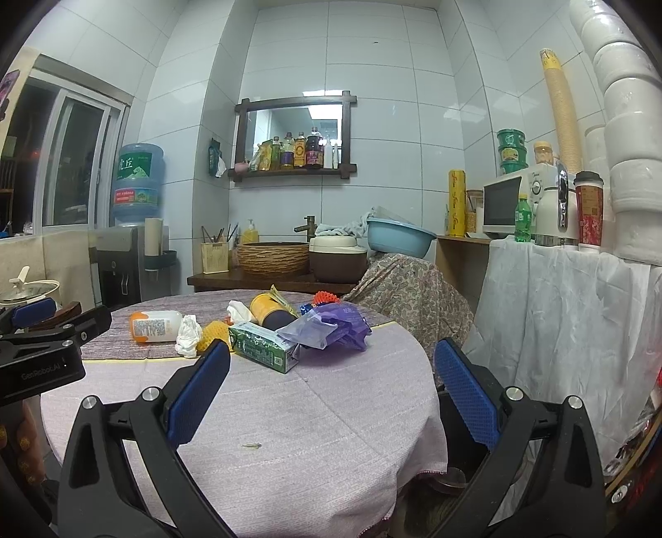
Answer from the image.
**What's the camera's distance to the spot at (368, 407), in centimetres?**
29.7 cm

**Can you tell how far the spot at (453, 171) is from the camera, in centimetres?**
119.6 cm

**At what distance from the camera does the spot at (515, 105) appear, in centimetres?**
90.3 cm

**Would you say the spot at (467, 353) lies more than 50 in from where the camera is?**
no

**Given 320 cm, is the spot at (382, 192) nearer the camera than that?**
yes

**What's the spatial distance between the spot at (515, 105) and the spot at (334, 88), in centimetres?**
112.4 cm

